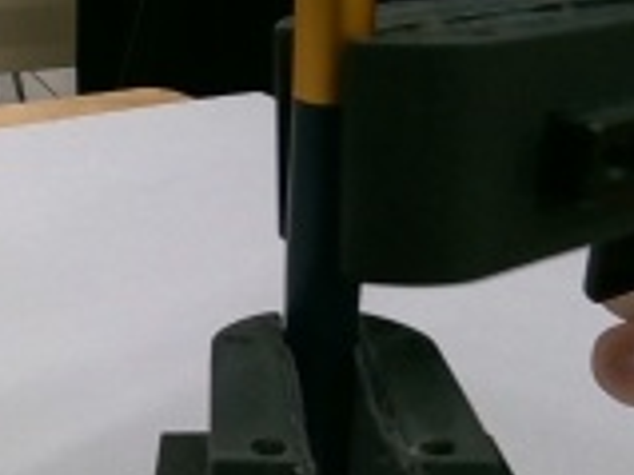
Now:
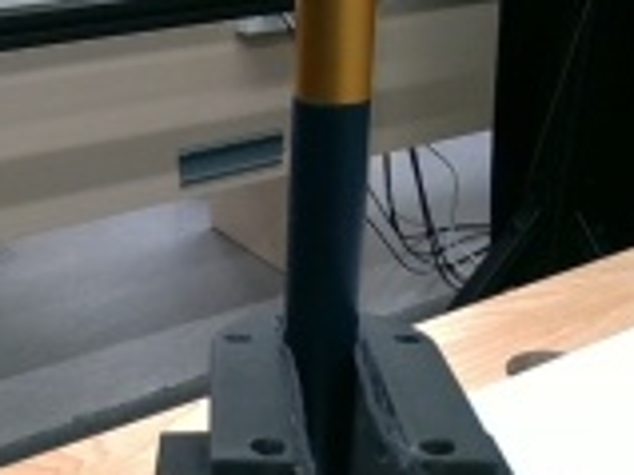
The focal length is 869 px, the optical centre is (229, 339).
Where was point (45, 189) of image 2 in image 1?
out of view
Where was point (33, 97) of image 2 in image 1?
out of view
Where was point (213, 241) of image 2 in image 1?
out of view
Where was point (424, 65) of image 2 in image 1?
out of view
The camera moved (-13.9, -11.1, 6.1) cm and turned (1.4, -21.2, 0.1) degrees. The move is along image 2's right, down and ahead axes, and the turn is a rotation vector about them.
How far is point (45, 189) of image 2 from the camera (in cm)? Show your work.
In image 1: out of view, so can't triangulate
Depth by eye ≈ 139.4 cm
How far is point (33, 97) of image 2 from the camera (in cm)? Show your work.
In image 1: out of view, so can't triangulate
Depth by eye ≈ 131.3 cm
